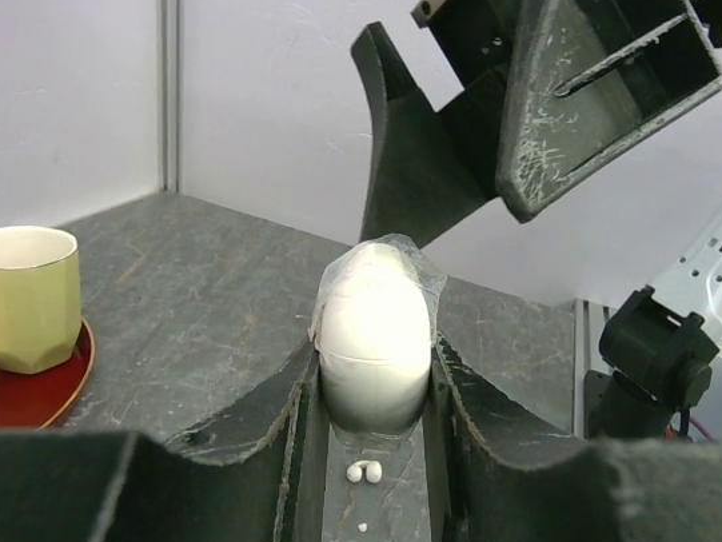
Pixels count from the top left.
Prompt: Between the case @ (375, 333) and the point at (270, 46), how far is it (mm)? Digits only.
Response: 800

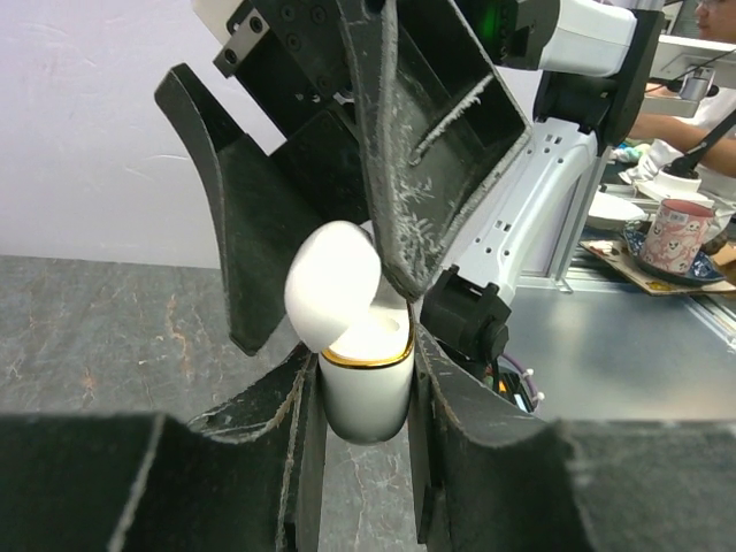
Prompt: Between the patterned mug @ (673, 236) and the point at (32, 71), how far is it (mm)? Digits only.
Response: 1042

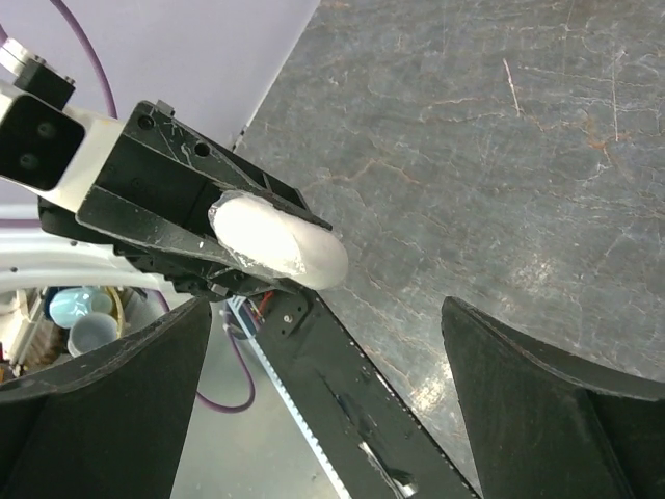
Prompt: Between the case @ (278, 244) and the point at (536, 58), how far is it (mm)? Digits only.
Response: 366

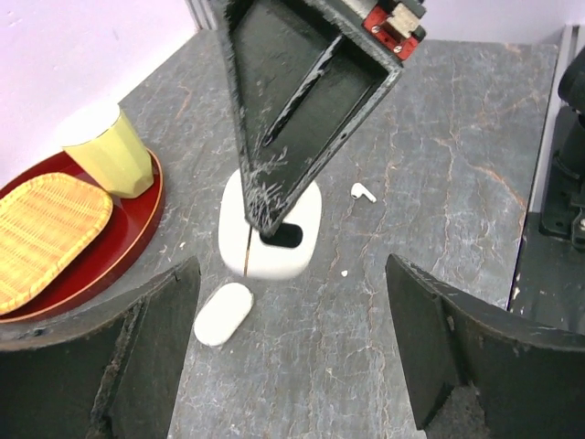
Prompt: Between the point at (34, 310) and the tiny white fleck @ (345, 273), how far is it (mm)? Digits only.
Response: 358

